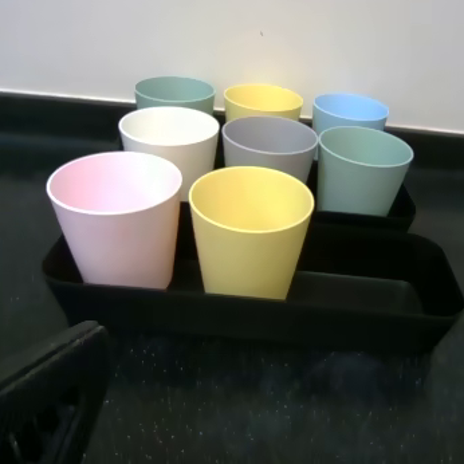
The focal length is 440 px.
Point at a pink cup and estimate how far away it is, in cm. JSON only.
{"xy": [116, 221], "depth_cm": 23.1}
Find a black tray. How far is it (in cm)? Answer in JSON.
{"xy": [275, 315], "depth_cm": 25.8}
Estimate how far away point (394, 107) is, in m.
0.487
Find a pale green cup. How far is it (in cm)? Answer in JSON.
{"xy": [364, 169], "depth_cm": 31.6}
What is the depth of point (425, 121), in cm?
49.8
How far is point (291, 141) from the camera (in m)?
0.364
